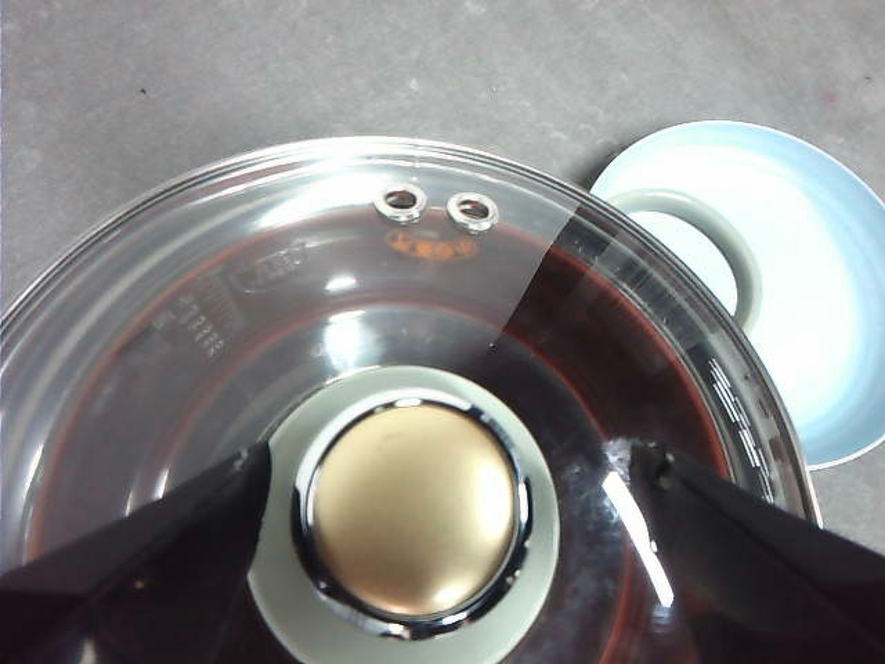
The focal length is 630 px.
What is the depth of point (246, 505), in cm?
11.7
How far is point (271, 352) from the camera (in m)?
0.173
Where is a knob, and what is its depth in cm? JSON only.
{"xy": [415, 511], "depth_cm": 11.6}
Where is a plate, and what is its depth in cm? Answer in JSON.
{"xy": [773, 277], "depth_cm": 36.5}
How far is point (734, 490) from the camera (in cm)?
10.5
